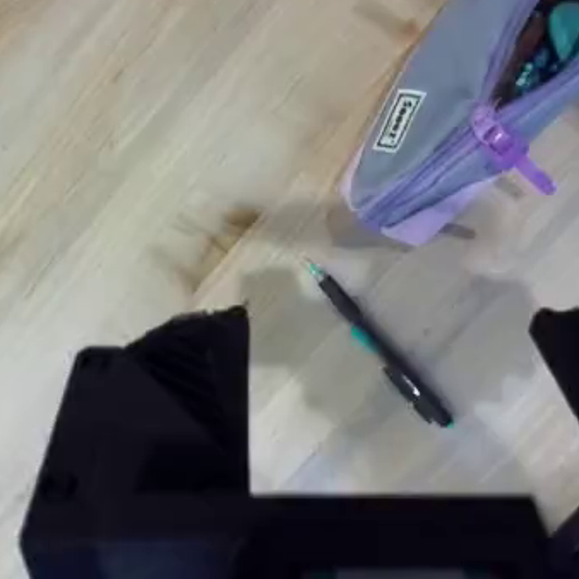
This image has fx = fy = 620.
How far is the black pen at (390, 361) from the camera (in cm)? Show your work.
Physical span ≈ 14.0 cm
Opposite edges: (309, 266), (446, 426)
Apparent span = √((446 - 309)² + (426 - 266)²) = 211 px
Depth = focal length · physical span / apparent span = 620 · 14.0 / 211 = 41.1 cm
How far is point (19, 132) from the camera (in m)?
0.463
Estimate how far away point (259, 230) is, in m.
0.439
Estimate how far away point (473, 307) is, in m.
0.420
